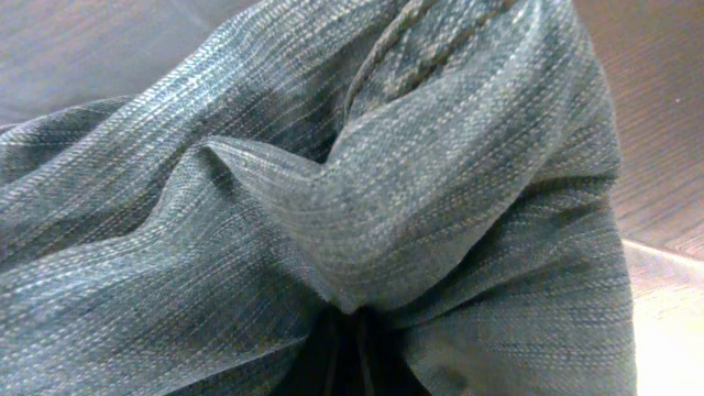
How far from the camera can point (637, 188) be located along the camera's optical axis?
0.150 metres

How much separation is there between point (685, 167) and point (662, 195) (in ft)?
0.048

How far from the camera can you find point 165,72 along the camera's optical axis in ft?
0.424

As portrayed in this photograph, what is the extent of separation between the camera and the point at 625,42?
14.2 cm

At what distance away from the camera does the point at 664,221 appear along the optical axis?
0.153 meters

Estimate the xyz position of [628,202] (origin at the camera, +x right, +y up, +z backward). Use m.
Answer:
(0.117, -0.002, -0.151)

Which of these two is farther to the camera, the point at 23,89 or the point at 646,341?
the point at 646,341

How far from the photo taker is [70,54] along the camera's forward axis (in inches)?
5.02

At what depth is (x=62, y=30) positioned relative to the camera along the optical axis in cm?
12.7

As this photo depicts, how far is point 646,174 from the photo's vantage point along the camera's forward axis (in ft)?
0.491

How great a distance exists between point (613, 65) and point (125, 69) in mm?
189

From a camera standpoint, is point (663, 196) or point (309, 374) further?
point (663, 196)

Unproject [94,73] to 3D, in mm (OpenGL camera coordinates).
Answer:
(-94, 46, -128)

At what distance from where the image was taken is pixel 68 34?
0.127 m

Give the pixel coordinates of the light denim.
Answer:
(329, 165)

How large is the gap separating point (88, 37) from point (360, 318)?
0.137m

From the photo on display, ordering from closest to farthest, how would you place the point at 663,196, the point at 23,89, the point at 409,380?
1. the point at 409,380
2. the point at 23,89
3. the point at 663,196

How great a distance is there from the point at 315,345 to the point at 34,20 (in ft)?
0.494
